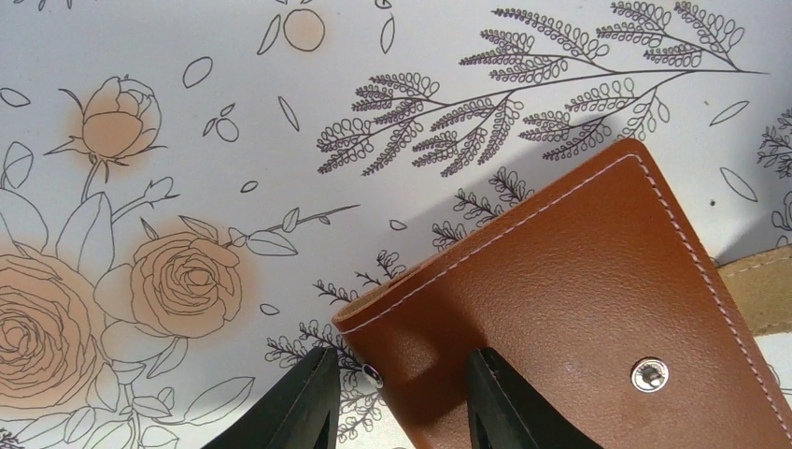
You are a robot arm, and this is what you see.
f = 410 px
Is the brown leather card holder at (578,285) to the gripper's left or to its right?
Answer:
right
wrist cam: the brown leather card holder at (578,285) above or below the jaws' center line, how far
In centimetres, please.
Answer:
up by 2.0 centimeters
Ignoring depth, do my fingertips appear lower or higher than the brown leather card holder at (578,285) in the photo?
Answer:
lower
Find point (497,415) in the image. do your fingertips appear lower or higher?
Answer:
higher
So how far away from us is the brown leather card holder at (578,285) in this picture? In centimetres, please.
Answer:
about 9.2 centimeters
